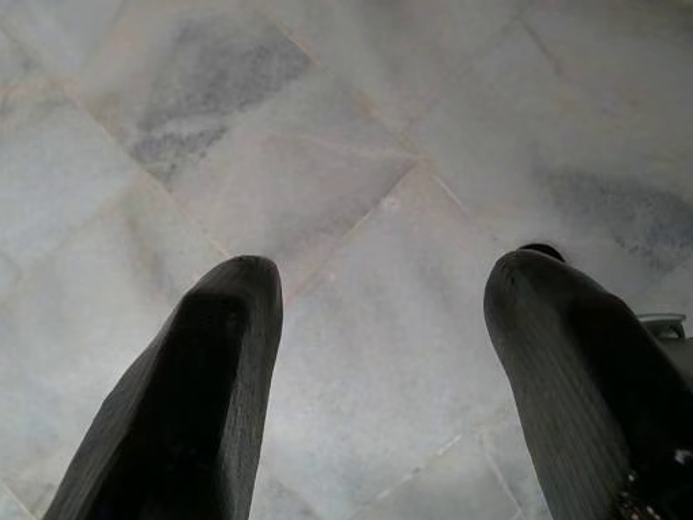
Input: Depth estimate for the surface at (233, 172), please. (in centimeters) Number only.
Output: 70.1
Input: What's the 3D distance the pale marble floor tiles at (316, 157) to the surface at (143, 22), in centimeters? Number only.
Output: 30.1
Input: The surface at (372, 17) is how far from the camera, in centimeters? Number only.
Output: 66.4
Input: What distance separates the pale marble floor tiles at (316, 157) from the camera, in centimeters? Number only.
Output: 68.0
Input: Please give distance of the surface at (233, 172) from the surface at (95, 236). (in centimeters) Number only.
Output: 21.2
